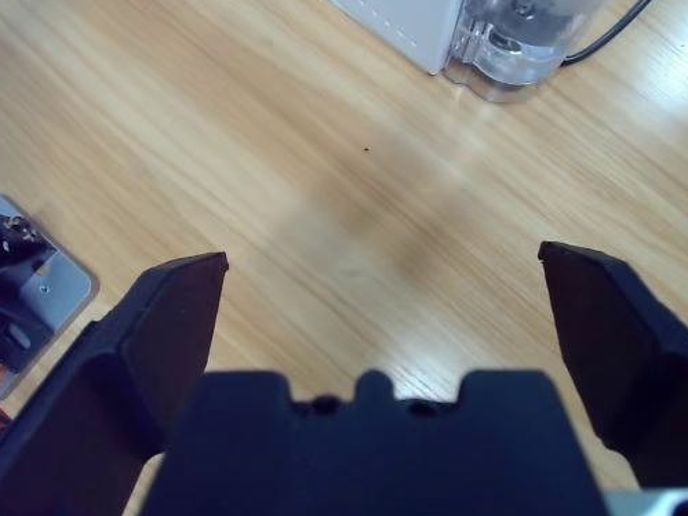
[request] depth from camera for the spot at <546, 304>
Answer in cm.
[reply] 27.7 cm.
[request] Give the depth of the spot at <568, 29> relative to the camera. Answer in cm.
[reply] 22.9 cm.
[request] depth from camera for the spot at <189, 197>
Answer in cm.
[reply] 30.6 cm.
